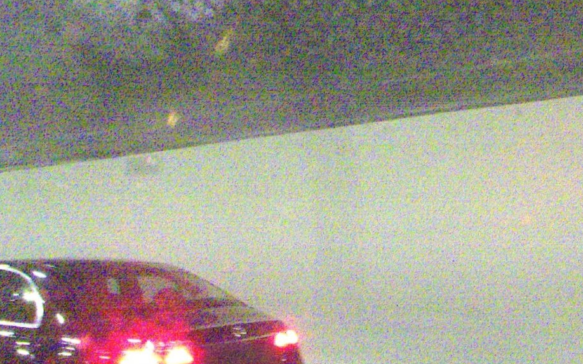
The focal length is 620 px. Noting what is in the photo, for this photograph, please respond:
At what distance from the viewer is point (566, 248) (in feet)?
20.2

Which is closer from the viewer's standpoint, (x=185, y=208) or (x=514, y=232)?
(x=514, y=232)

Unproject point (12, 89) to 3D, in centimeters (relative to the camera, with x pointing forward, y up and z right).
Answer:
(1195, 147, -472)

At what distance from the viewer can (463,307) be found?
682 centimetres

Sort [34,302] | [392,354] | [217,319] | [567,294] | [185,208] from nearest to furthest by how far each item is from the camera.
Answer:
[217,319] < [34,302] < [567,294] < [392,354] < [185,208]

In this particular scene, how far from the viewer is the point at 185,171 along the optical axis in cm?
999

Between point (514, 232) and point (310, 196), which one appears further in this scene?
point (310, 196)

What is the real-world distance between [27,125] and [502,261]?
30.0ft

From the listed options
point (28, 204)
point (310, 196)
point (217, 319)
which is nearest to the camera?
point (217, 319)

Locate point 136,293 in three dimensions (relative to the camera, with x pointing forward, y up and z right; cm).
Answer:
(408, -68, -95)

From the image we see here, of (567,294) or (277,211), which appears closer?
(567,294)

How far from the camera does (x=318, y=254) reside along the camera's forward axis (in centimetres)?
838

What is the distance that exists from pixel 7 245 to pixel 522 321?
1092cm

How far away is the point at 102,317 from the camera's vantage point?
3.95 m

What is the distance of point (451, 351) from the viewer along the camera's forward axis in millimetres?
6731

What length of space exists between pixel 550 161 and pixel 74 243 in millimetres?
8892

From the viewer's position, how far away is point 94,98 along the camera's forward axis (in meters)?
10.7

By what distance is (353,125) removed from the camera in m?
7.82

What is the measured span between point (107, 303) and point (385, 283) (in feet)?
14.3

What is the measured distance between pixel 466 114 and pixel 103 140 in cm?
657

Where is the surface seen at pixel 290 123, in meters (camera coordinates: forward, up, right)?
(8.46, 0.73, 0.02)

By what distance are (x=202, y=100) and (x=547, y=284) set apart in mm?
5415

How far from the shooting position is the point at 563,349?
5957 millimetres
